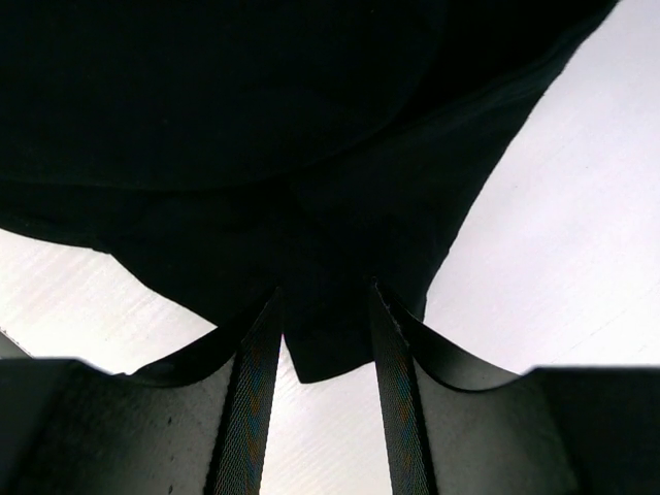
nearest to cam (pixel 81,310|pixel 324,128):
pixel 324,128
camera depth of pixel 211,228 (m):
0.176
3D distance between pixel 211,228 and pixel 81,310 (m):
0.076
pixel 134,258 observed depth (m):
0.181
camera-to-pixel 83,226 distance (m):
0.172
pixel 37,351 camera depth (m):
0.188
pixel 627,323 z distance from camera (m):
0.232
